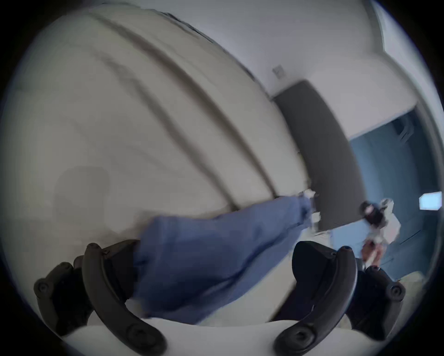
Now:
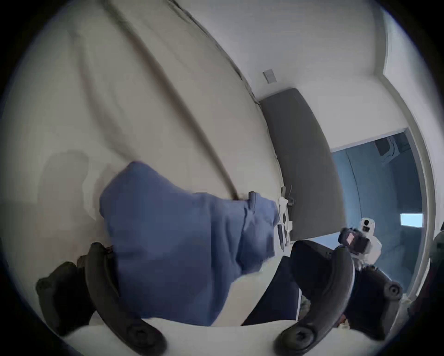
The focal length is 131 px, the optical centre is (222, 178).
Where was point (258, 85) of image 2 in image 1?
[270, 82]
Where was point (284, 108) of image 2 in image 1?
[298, 102]
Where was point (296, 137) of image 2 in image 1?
[314, 129]
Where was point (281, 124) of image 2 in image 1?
[298, 118]
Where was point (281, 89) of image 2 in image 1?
[292, 83]
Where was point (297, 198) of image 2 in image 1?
[322, 189]
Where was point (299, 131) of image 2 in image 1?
[316, 122]
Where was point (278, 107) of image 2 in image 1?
[293, 101]
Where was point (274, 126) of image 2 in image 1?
[292, 120]
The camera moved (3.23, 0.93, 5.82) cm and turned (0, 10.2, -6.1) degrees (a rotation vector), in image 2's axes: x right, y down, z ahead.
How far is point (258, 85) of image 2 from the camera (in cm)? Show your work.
In image 1: (270, 82)
Lens distortion: too large to triangulate
Depth by eye ≈ 117.0 cm
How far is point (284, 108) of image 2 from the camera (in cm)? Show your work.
In image 1: (298, 102)
Lens distortion: too large to triangulate
Depth by eye ≈ 115.9 cm
